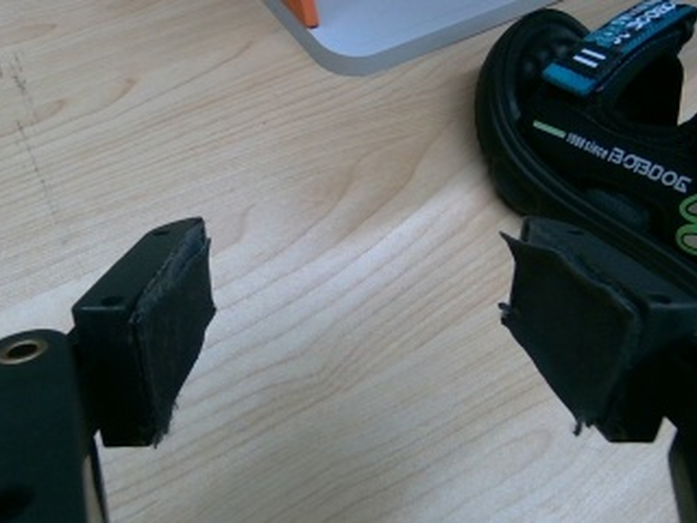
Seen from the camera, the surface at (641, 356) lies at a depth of 8 cm.
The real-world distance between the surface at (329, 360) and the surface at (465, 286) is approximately 6 cm.
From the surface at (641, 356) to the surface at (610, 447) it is 11 cm.
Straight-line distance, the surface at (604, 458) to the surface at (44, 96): 28 cm.
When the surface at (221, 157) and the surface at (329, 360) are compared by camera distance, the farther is the surface at (221, 157).
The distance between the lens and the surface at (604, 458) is 16 cm.
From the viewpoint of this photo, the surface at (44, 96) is 22 cm away.
